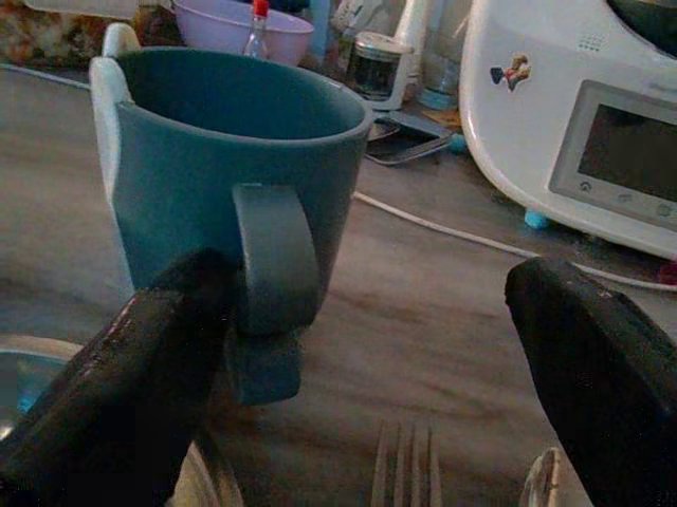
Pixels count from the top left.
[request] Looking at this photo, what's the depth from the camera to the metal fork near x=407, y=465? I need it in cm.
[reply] 13.4
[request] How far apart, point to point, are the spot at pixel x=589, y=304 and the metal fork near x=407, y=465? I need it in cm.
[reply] 8.6
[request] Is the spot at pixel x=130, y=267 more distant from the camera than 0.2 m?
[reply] Nope
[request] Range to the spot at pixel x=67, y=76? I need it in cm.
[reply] 34.9
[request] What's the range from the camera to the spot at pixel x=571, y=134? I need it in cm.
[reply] 27.5
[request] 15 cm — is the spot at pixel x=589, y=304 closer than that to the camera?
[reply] Yep
